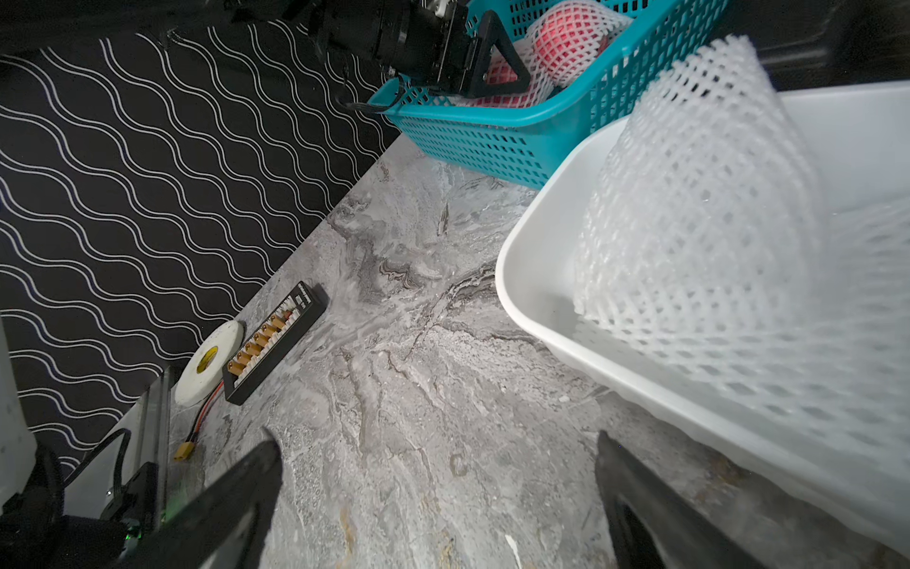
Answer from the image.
Forward distance along the approach axis, fingertips to the small black board at column 276, row 341? Round it.
9 inches

Is the gap between the fingertips and the white tub at column 541, row 255 smaller than 10 inches? (yes/no)
yes

Can you see if the small black board at column 276, row 341 is left of the fingertips? (yes/no)
yes

